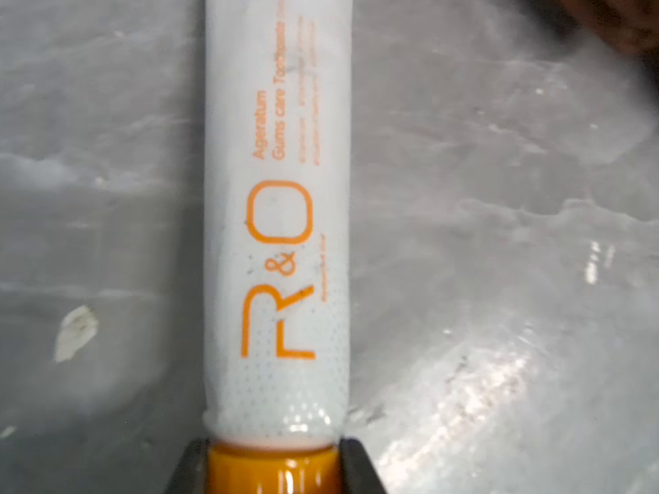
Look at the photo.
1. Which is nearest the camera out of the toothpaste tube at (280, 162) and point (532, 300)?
The toothpaste tube at (280, 162)
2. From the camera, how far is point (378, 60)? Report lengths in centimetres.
14.0 cm
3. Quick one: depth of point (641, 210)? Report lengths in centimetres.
15.2 cm
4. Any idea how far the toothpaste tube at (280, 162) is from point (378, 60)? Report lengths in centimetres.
5.7 cm
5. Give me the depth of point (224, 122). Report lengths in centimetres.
10.7 cm
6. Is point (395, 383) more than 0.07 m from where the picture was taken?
Yes
